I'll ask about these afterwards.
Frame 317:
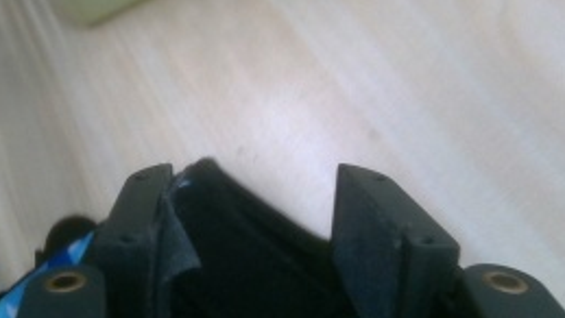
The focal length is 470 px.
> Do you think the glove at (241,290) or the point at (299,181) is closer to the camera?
The glove at (241,290).
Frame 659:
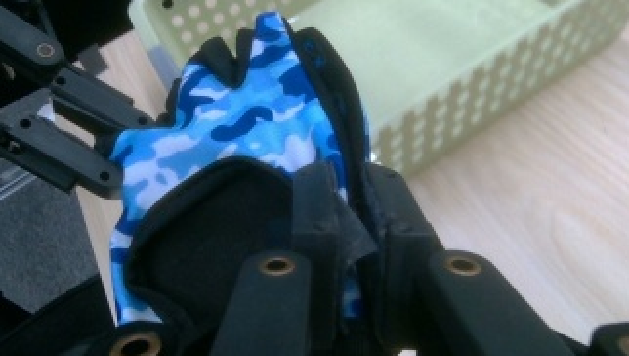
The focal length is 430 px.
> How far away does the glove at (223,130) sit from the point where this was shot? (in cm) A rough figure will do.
10 centimeters.
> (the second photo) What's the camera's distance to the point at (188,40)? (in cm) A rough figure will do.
34 centimeters.
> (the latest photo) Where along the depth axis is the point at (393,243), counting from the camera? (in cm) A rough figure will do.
8 centimeters.
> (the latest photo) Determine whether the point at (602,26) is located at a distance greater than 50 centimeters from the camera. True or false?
False.
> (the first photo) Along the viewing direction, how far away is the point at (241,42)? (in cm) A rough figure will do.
16 centimeters.
